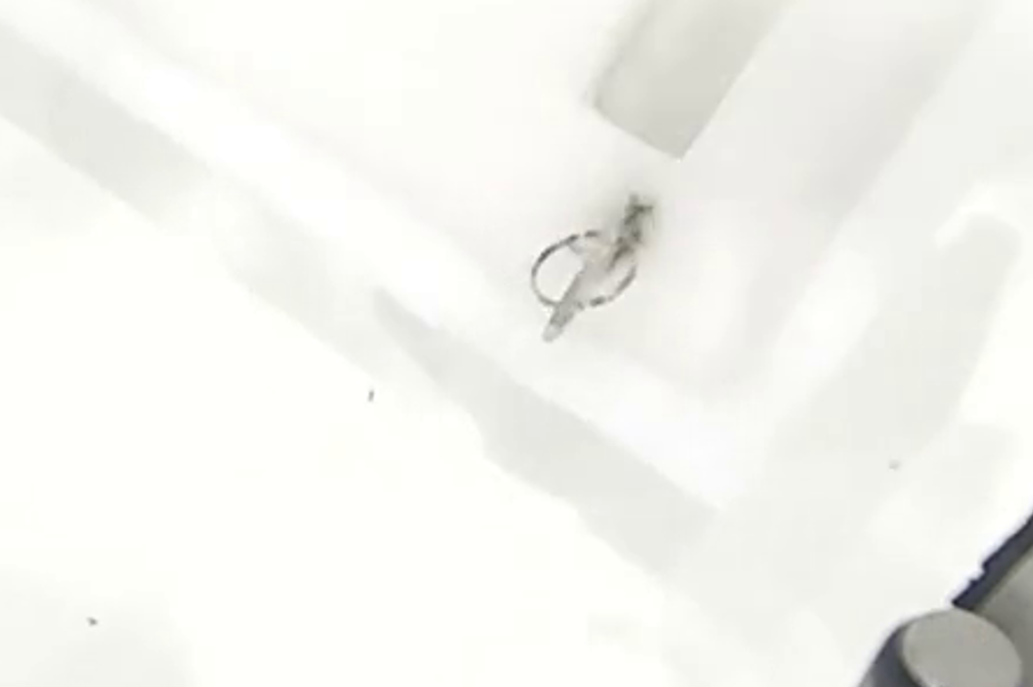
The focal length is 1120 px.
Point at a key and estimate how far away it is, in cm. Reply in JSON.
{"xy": [590, 265], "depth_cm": 22.7}
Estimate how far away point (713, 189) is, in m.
0.217
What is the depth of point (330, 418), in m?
0.287
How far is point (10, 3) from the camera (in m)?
0.258
